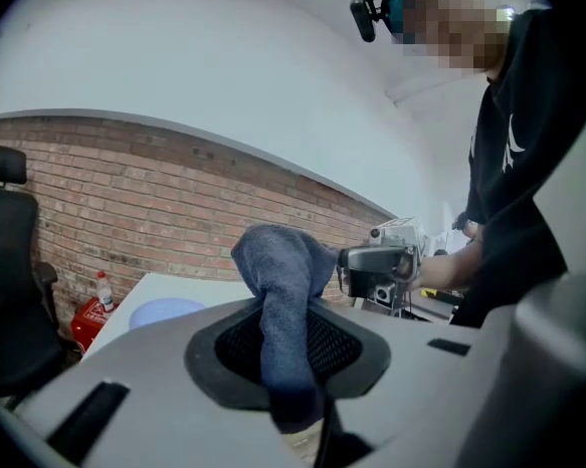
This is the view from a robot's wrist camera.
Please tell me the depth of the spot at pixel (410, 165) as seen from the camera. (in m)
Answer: about 1.478 m
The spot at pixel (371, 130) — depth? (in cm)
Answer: about 103.1 cm
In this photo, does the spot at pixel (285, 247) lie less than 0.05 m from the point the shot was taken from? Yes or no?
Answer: no
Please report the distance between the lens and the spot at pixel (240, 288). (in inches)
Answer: about 28.7 in
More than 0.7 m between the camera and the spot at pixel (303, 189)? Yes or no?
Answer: yes
